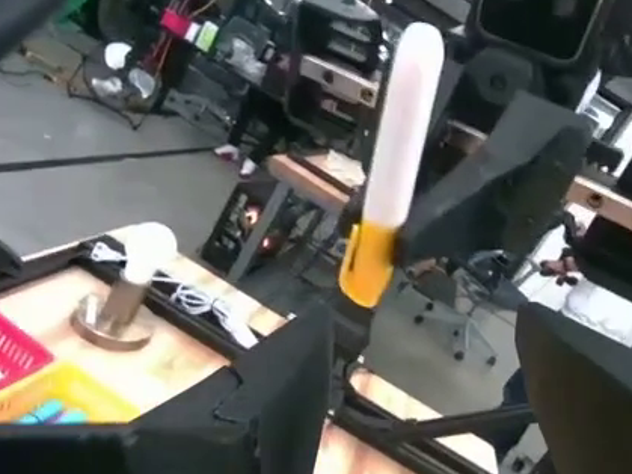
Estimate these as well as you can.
Q1. Give the 3D distance separating pixel (540, 142) and pixel (172, 138).
A1. About 4.72 meters.

Q2. Distance from camera: which is greater, pixel (8, 326) or pixel (540, 142)?
A2. Pixel (8, 326).

Q3. What's the depth to pixel (214, 49)?
A3. About 4.45 meters.

Q4. the depth at pixel (172, 138)?
A4. About 4.60 meters.

Q5. What's nearer the camera in this picture, pixel (192, 242) or pixel (400, 293)?
A5. Pixel (192, 242).

Q6. Pixel (284, 337) is how far from the camera?
A6. About 0.09 meters.

